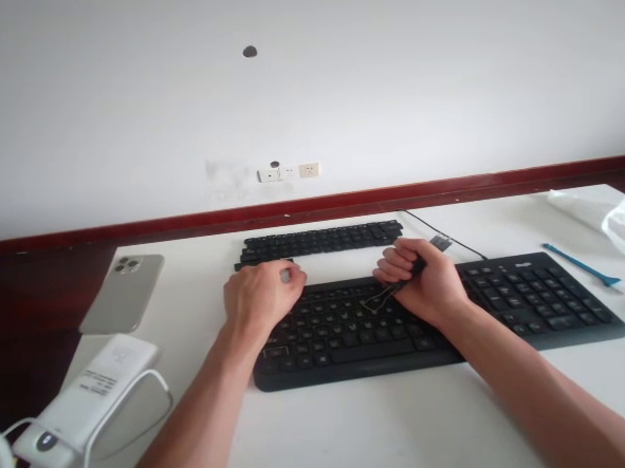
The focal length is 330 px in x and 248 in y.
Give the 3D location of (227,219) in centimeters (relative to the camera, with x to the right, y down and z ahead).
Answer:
(-43.2, -9.9, 161.1)

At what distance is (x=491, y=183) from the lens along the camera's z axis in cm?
156.9

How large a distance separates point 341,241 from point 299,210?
1.071 meters

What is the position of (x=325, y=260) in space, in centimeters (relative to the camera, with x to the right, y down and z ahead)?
(1.9, 5.2, 51.6)

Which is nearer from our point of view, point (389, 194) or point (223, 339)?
point (223, 339)

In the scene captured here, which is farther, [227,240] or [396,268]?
[227,240]

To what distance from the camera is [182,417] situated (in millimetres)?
315

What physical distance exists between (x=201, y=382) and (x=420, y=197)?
143.5 centimetres

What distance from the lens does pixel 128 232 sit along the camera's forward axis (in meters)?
1.622

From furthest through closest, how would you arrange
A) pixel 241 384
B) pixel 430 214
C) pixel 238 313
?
pixel 430 214 → pixel 238 313 → pixel 241 384

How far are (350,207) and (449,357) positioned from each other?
1.224 metres

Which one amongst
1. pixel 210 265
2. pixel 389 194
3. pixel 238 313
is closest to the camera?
pixel 238 313

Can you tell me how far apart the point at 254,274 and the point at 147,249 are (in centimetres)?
25.1

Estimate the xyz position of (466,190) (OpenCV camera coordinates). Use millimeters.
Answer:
(710, -270, 1568)

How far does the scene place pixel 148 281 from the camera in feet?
1.640

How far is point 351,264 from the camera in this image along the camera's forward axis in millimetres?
509

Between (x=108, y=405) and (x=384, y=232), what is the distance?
1.501 ft

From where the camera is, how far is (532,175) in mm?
1560

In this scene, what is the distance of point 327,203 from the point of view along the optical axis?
5.086 feet

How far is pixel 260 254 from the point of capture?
0.528 metres

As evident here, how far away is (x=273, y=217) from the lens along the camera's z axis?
161.4 cm

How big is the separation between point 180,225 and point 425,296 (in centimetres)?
141.6

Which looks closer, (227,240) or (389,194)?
(227,240)
